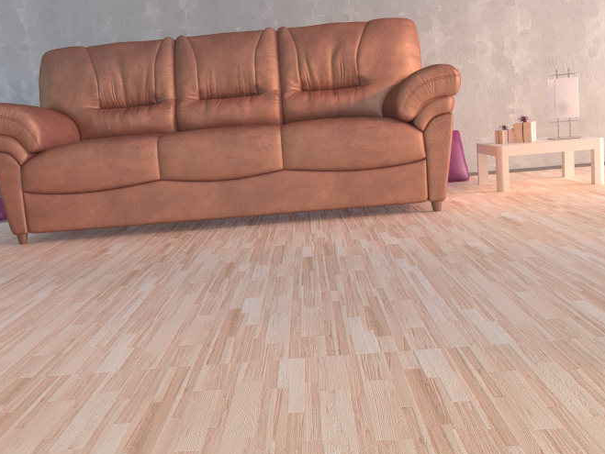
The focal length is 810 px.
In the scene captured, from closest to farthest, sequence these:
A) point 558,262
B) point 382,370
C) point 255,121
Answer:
point 382,370
point 558,262
point 255,121

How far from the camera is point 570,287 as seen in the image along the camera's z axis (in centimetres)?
205

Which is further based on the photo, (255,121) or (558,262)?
(255,121)

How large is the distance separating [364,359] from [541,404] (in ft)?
1.30

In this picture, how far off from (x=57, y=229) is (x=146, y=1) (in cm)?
215

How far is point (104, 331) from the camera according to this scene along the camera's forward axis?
6.44 ft

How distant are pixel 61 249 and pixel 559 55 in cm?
347

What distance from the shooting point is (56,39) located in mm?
5309

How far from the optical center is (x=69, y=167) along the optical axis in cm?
365

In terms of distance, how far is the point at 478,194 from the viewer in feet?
14.0

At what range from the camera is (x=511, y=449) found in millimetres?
1119

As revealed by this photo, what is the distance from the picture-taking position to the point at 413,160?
367cm

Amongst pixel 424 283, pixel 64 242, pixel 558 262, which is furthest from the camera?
pixel 64 242

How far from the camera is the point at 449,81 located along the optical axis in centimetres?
362

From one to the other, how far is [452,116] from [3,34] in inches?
126

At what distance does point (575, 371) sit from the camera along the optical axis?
142 cm

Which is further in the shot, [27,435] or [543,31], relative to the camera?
[543,31]

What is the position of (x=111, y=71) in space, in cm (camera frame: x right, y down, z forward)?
(-102, -83, 433)

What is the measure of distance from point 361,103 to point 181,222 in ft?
3.63

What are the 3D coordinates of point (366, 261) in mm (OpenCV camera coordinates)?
(205, 112, 2617)

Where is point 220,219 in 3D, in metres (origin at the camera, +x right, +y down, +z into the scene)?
(-0.41, -0.04, 4.09)

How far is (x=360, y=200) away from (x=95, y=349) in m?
2.07

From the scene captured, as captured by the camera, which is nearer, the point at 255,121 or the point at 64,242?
the point at 64,242
